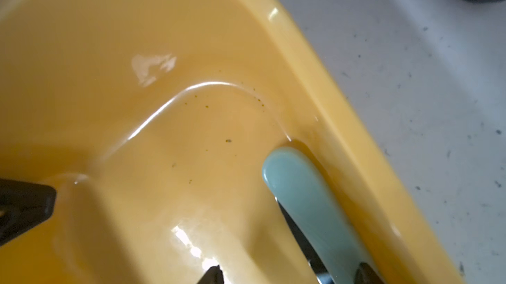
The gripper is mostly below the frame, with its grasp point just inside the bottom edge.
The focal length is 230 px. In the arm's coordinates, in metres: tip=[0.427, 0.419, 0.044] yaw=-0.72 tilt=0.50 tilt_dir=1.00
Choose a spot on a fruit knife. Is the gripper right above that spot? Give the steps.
Fruit knife: pixel (310, 209)
Where the gripper would land: (289, 260)
Offset right in the picture ≈ 0.009 m
Offset up in the picture ≈ 0.026 m
Picture right, in the arm's axes = (cos(yaw), sin(yaw)) = (cos(-0.72), sin(-0.72)) = (0.752, -0.659)
Picture up, in the arm's axes = (-sin(yaw), cos(yaw)) = (0.659, 0.752)
Move = offset right × picture right + offset up × picture up = 0.009 × (0.752, -0.659) + 0.026 × (0.659, 0.752) = (0.024, 0.014) m
Goal = tip + move = (0.427, 0.419) + (0.024, 0.014) = (0.451, 0.433) m
Length of the move = √(0.024² + 0.014²) = 0.028 m
Lined up (within 0.02 m)? 0.028 ≥ 0.02, so no
